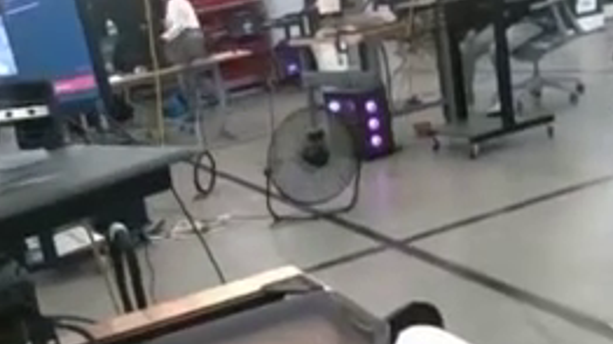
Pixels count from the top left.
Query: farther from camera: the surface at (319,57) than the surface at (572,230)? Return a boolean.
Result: true
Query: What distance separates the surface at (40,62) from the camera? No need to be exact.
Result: Close to 4 feet.
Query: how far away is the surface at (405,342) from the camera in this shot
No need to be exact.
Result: Maybe 2 feet.
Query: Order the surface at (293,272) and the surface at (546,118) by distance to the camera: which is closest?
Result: The closer one is the surface at (293,272).
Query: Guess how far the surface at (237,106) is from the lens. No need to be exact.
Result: About 18 feet.
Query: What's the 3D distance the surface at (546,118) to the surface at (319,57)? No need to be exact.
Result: Around 5 feet, point to point.
